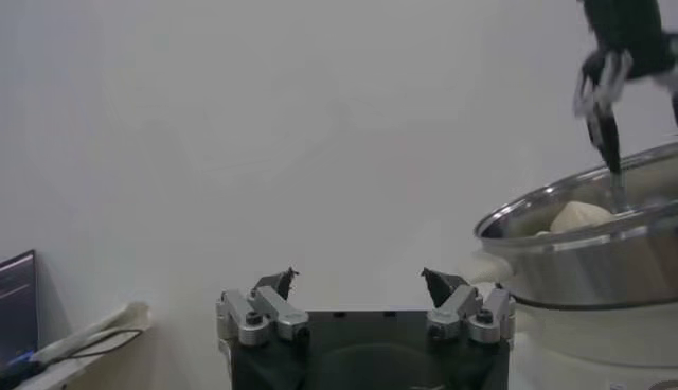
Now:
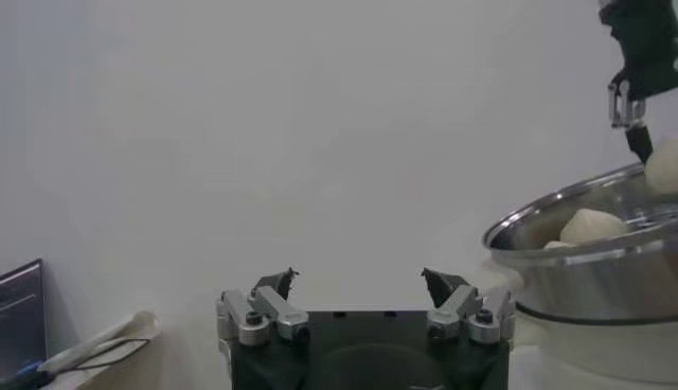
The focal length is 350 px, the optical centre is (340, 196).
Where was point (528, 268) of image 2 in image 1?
[516, 256]
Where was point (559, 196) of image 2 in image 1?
[550, 190]
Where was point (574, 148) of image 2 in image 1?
[566, 144]
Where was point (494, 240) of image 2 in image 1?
[485, 230]
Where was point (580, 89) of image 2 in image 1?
[572, 85]
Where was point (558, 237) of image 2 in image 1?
[549, 228]
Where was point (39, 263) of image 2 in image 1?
[32, 254]
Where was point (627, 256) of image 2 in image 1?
[612, 242]
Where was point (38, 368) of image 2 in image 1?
[30, 358]
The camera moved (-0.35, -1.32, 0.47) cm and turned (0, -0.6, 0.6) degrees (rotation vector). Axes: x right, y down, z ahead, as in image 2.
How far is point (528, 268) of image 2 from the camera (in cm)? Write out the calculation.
Same point in image 1: (516, 256)
Lens distortion: small
Corrected for the turn = (516, 256) rotated by (0, 0.6, -0.6) degrees = (521, 254)
Parallax in y = 254 − 268 = -14 px
Pixels from centre = 254 − 196 = 58 px
Depth = (focal length × move down − pixels from centre × move ahead) / parallax = (350 × (-1.32) − 58 × 0.47) / (-14) = (-462 − 27.26) / (-14) = -489.26 / (-14) = 34.9 cm
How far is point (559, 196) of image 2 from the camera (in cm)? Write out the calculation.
Same point in image 1: (550, 190)
Lens distortion: small
Corrected for the turn = (550, 190) rotated by (0, 0.6, -0.6) degrees = (555, 188)
Parallax in y = 188 − 196 = -8 px, too small to triangulate
Estimated depth ≈ 49.6 cm
